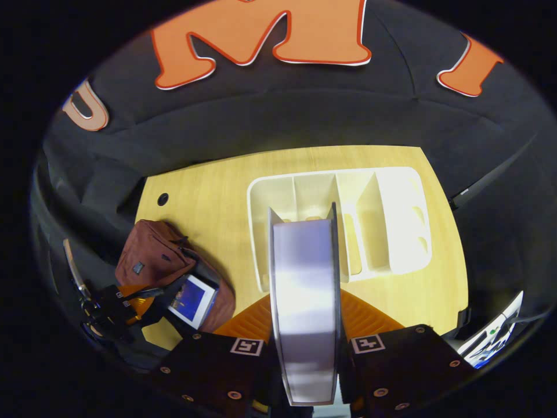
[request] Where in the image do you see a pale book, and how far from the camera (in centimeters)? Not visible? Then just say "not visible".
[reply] [306, 290], 9 cm
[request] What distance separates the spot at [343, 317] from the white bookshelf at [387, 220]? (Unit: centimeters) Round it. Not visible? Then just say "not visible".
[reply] 27 cm
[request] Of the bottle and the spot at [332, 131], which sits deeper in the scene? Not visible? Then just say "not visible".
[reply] not visible
